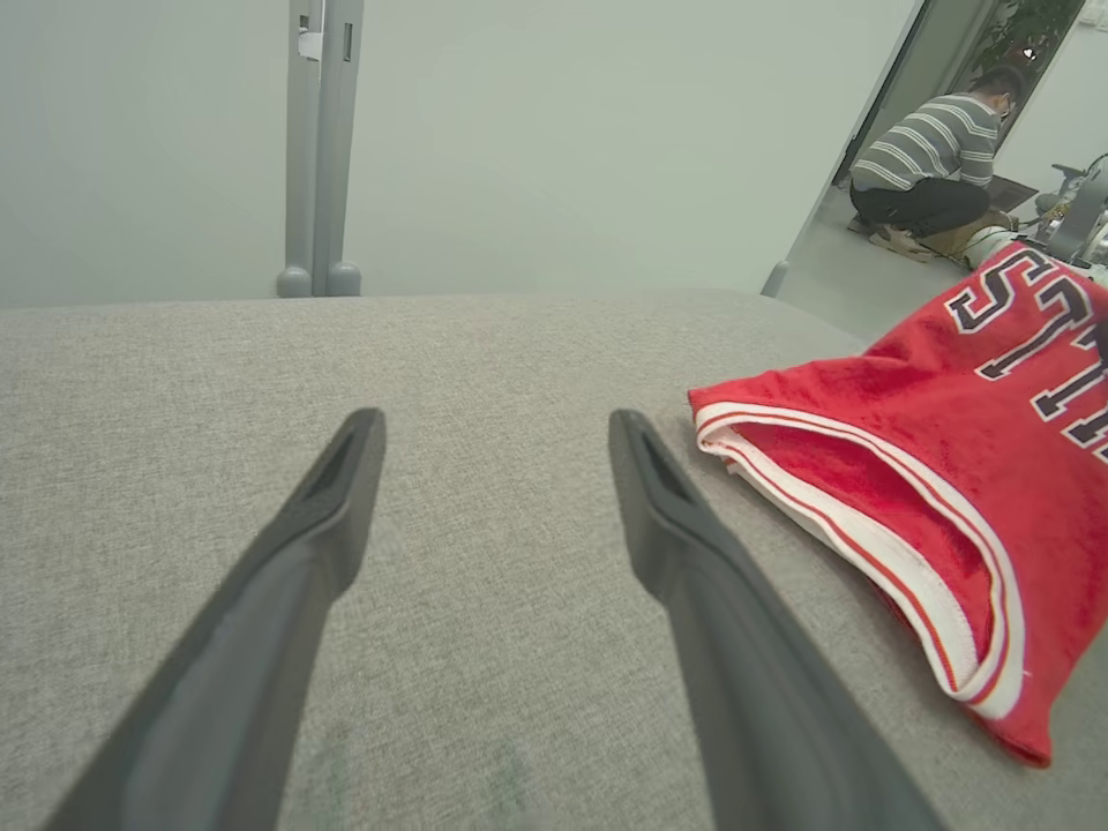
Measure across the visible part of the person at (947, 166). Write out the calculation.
True span ≈ 53.1 cm
Edges: (907, 116), (983, 210)
Apparent span = √((983 − 907)² + (210 − 116)²) = 121 px
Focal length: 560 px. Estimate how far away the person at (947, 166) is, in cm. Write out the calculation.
Distance from the camera = focal length × true span / apparent span = 560 × 53.1 / 121 = 245.8 cm
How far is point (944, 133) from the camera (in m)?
2.269
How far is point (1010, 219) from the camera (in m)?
2.497
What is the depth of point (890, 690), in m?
0.202
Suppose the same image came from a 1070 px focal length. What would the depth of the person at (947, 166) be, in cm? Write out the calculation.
Distance from the camera = focal length × true span / apparent span = 1070 × 53.1 / 121 = 469.6 cm
